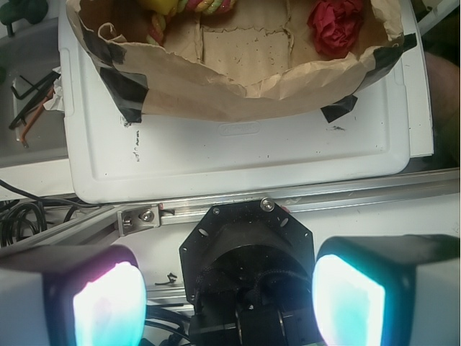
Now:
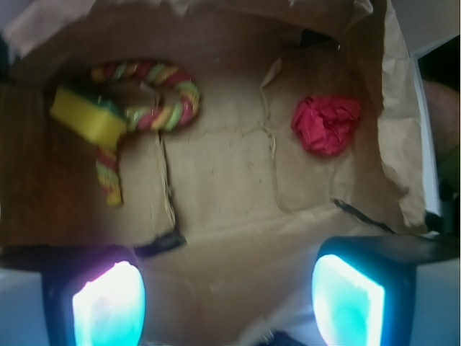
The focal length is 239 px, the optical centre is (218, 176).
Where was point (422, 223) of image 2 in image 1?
[397, 38]
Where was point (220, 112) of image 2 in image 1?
[251, 13]
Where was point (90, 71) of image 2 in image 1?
out of view
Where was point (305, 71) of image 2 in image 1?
out of view
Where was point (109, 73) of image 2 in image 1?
out of view
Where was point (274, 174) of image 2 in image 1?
[290, 67]
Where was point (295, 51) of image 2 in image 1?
out of view
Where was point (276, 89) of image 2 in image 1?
out of view
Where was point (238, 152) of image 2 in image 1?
[261, 47]
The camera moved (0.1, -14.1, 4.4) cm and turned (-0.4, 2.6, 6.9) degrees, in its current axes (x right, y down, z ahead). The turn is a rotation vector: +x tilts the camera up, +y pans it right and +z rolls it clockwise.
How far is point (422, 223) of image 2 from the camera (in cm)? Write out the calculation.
Match in image 1: (397, 38)
Lens distortion: too large to triangulate
Estimated depth ~ 11.9 cm
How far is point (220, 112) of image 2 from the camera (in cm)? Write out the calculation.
Match in image 1: (251, 13)
Lens distortion: too large to triangulate
Estimated depth ~ 23.9 cm
